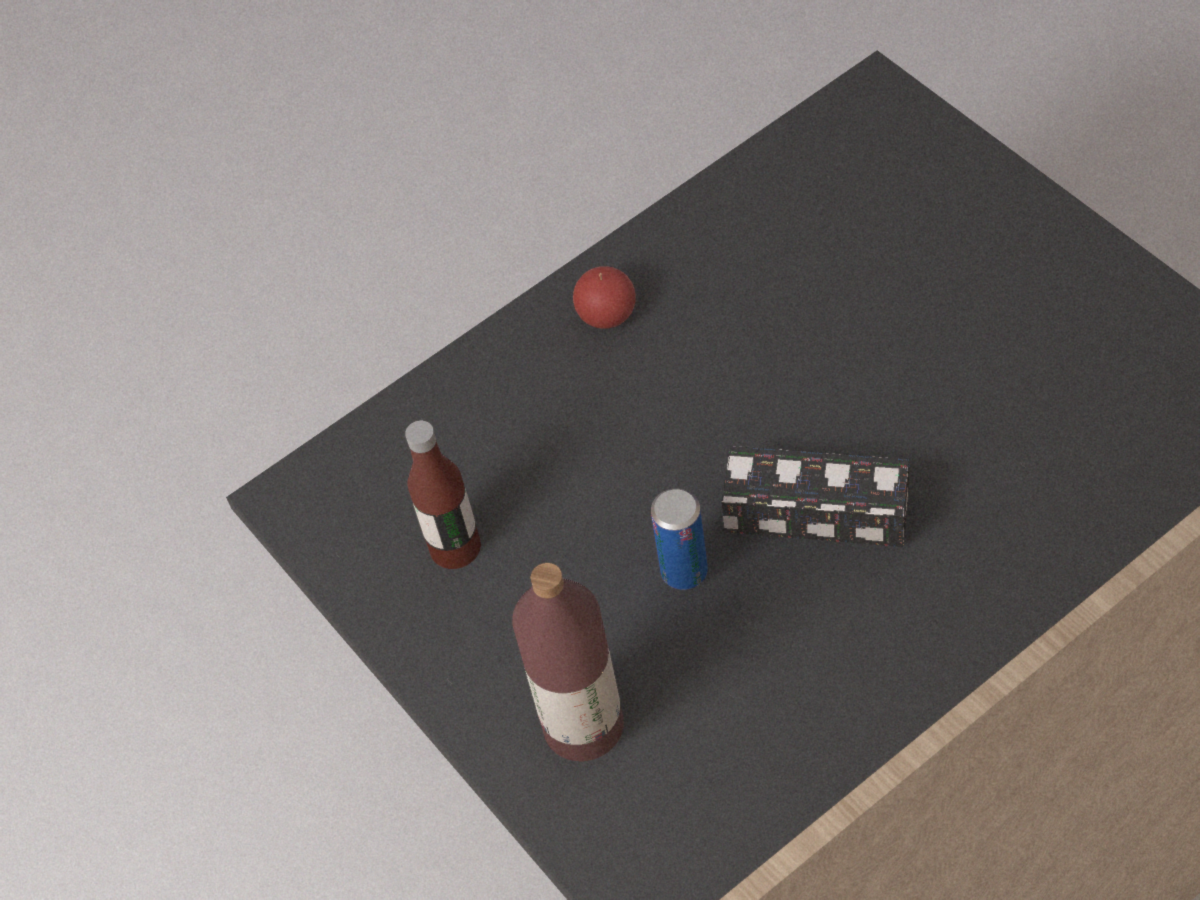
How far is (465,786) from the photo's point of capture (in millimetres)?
2953

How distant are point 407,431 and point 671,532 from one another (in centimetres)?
30.1

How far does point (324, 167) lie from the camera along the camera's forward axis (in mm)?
3663

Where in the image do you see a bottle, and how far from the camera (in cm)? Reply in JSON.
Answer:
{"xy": [440, 501], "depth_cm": 226.4}

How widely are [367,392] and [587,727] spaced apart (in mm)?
1319

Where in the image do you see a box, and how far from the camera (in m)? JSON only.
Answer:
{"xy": [816, 496], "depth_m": 2.303}

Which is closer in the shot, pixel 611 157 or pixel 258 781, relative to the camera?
pixel 258 781

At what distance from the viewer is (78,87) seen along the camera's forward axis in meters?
3.845

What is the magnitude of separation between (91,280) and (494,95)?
0.779 meters

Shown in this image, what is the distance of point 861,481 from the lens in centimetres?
230.8

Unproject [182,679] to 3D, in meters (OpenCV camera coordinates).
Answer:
(-0.623, 0.342, 3.103)

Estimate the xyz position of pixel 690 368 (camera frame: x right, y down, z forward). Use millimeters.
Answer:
(109, -98, 2502)

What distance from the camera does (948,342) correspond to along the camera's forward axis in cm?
248.3

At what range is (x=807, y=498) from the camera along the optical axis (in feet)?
7.554

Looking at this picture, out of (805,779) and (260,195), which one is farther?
(260,195)

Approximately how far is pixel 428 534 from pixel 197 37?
186.8 centimetres

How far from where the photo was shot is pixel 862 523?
2.302 meters

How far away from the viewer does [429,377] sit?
2.537 meters

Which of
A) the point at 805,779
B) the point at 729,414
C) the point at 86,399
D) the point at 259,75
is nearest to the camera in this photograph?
the point at 805,779
